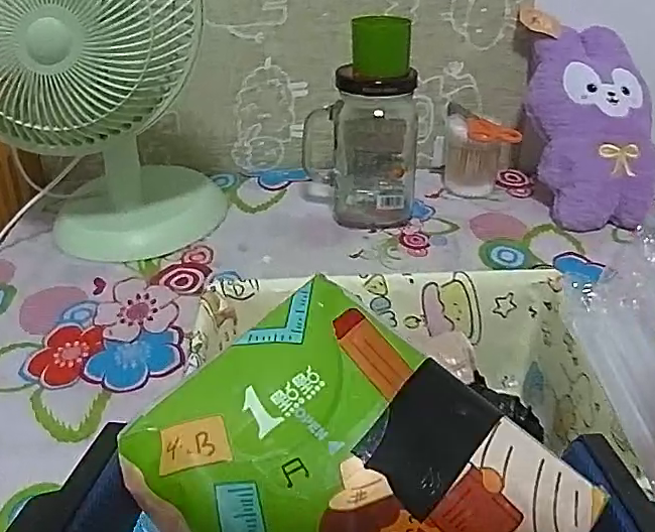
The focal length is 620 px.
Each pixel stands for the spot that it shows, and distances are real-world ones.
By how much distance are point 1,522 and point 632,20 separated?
0.738m

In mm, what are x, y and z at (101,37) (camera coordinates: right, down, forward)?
(-156, -155, 384)

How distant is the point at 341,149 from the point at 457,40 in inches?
8.04

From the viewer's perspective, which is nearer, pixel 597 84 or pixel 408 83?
pixel 408 83

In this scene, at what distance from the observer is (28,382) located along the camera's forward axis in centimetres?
39.4

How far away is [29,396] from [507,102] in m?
0.554

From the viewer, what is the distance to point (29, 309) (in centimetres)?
46.6

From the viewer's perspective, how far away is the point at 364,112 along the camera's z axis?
20.13 inches

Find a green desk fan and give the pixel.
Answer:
(73, 47)

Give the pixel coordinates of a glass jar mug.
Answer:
[370, 148]

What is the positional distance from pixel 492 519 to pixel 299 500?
0.031 meters

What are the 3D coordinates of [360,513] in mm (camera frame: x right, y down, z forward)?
(5, 39, 93)

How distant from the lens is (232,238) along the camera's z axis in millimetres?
555

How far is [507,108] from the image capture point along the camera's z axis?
0.656m

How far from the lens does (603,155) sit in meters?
0.537

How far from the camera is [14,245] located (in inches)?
21.78

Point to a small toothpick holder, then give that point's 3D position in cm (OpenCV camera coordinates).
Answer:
[471, 158], at (14.2, -10.6, 59.8)

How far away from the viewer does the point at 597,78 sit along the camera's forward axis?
1.816 ft

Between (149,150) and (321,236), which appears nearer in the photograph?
(321,236)

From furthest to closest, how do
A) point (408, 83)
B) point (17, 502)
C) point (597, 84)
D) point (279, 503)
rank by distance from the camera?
point (597, 84) > point (408, 83) > point (17, 502) > point (279, 503)

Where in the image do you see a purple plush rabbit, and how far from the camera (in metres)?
(597,128), 0.540 metres
